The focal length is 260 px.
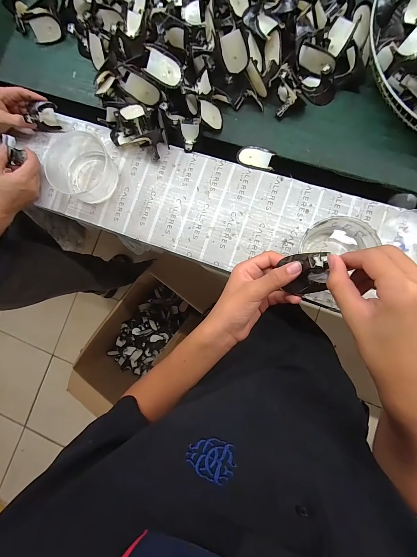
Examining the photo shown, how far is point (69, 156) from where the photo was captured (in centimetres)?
50.9

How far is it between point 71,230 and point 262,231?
4.194 ft

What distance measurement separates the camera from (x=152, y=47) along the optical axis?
44.2 cm

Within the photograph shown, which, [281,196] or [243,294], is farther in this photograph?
[281,196]

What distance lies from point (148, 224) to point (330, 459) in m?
0.445

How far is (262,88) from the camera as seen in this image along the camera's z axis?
1.591 ft

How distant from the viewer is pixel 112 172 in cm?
47.9

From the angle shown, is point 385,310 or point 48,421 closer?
point 385,310

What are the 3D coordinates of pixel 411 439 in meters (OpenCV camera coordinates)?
(0.185, 0.147, 0.236)

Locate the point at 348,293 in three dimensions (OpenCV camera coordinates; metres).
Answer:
(0.126, 0.013, 0.231)

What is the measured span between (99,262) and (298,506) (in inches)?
36.29

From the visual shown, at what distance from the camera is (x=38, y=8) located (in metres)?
0.562

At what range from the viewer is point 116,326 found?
1.230 m

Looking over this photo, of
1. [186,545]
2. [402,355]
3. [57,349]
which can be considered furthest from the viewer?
[57,349]

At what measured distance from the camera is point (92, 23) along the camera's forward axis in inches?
21.82

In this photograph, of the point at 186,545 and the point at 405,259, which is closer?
the point at 186,545

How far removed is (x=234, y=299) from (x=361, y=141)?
415 mm

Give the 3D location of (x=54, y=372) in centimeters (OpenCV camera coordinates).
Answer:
(-89.2, 54.2, 149.3)

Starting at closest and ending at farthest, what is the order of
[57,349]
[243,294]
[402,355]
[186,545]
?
[186,545], [402,355], [243,294], [57,349]

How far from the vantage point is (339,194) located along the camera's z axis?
45.8cm

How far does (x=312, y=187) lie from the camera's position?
0.463m

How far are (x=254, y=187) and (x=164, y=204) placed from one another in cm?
17.2

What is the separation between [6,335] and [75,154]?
1.567 meters
